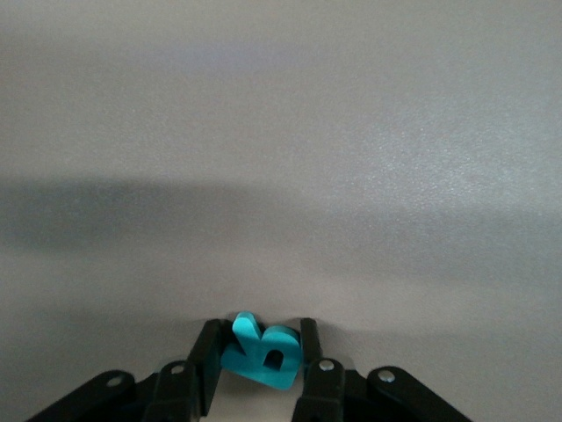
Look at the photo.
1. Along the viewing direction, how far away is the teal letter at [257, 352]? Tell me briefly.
The camera is 14.9 cm from the teal letter at [257, 352].
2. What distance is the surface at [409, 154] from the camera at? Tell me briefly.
The surface at [409, 154] sits about 15.4 cm away.
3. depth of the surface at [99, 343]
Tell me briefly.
Roughly 16.0 cm.
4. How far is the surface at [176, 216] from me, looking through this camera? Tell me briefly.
It's 15.6 cm away.
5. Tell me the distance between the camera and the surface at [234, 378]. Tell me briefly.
16.0 cm.
